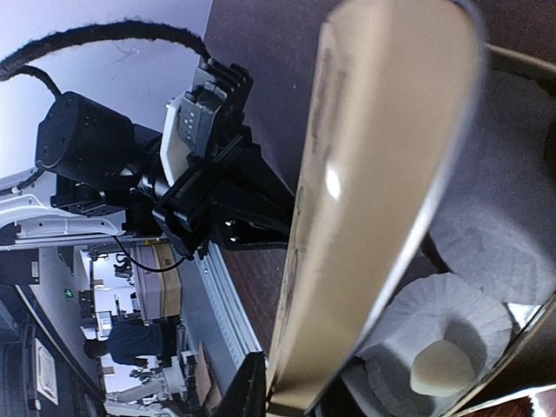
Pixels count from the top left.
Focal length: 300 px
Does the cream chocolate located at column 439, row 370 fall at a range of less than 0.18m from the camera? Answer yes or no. yes
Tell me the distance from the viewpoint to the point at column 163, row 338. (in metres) Depth: 2.590m.
